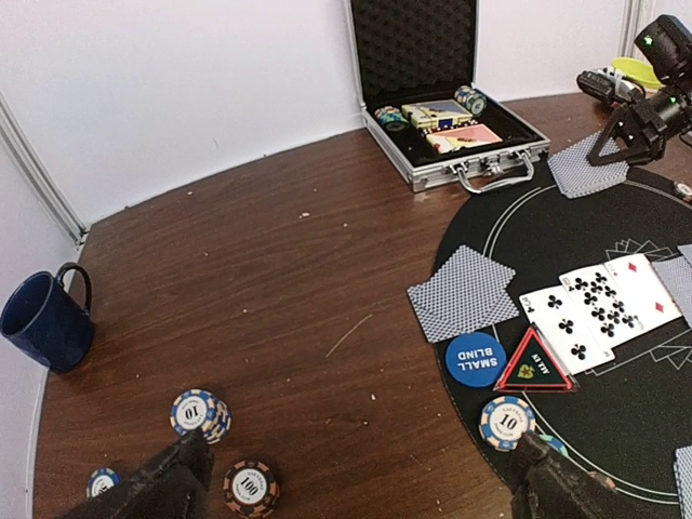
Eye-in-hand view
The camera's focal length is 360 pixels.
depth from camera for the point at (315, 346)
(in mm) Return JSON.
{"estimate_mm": 306}
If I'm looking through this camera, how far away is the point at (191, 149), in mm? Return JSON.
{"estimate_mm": 522}
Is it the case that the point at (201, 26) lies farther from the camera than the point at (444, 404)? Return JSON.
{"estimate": true}
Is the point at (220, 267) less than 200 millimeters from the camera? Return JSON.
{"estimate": false}
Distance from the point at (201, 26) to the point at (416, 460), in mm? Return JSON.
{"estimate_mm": 559}
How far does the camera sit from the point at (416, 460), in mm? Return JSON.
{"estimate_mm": 231}
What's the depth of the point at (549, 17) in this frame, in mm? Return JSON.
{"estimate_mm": 491}
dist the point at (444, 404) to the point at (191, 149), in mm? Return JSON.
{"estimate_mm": 516}
